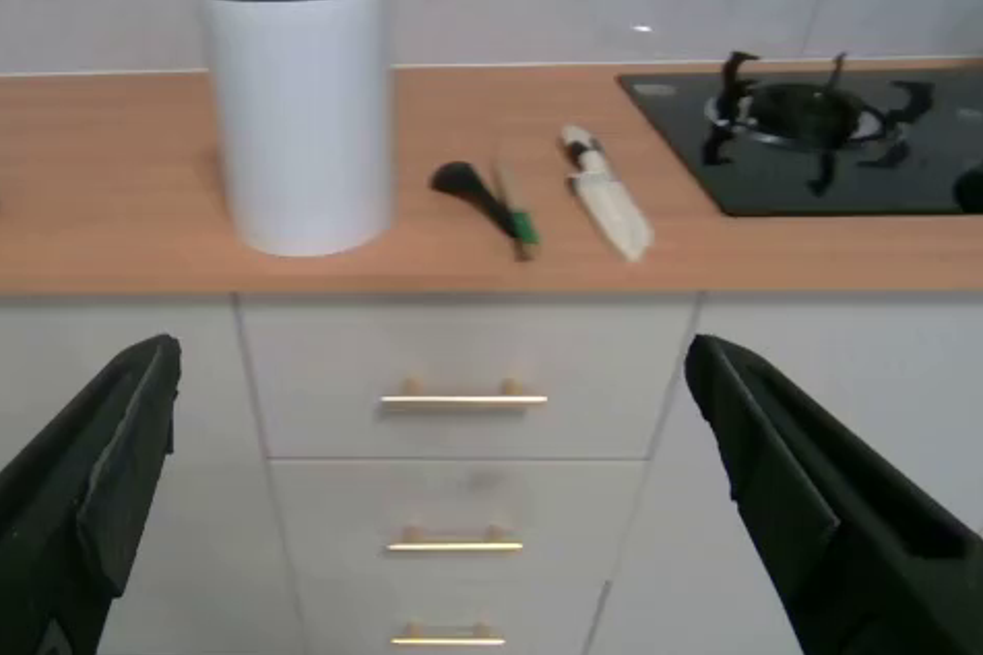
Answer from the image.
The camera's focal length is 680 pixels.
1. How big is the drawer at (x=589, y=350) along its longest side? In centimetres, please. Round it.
~38 centimetres
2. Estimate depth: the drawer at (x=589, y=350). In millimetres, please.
~595 millimetres
